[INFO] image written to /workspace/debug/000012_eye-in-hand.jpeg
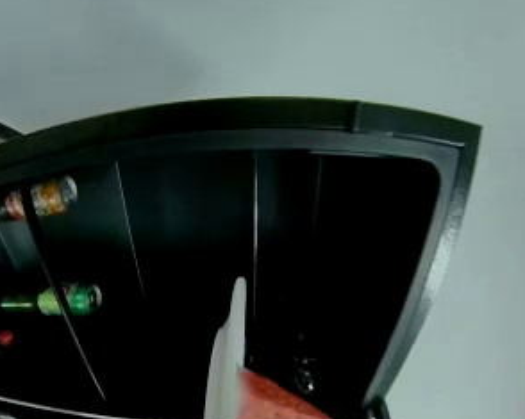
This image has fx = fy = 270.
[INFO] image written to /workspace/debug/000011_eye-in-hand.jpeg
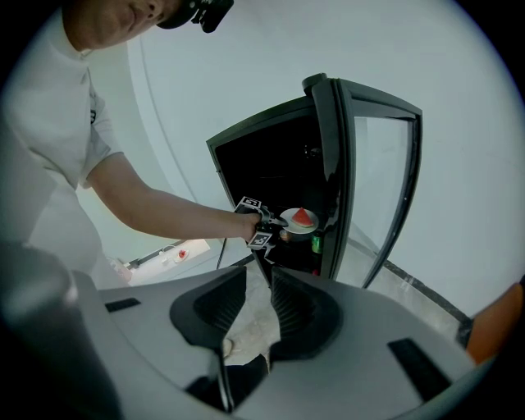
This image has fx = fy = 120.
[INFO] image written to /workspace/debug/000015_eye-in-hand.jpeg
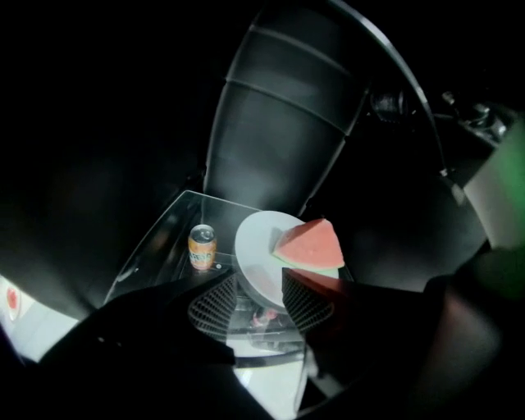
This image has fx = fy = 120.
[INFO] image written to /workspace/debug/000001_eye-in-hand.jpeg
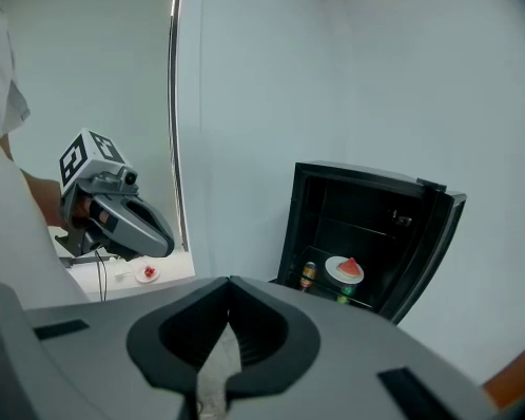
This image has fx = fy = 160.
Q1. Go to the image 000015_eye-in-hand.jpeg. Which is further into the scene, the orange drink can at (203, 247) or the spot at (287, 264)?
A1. The orange drink can at (203, 247) is the farther one.

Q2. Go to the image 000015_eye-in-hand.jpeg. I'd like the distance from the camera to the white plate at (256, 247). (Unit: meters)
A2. Its depth is about 0.137 m.

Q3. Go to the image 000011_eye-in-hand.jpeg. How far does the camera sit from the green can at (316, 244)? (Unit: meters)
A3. That's 0.532 m.

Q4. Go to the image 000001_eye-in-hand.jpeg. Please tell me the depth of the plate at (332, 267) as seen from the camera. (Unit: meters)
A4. Close to 0.597 m.

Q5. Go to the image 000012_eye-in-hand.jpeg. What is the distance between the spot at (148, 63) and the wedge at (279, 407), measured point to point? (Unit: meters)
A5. Straight line: 0.767 m.

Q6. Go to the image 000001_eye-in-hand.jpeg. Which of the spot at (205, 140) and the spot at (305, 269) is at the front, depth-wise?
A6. Should be the spot at (205, 140).

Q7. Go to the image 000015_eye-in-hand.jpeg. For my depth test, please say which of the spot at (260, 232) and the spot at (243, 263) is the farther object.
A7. The spot at (260, 232) is further.

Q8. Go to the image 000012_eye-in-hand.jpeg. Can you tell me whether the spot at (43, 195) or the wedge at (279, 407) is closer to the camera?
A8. The wedge at (279, 407) is closer to the camera.

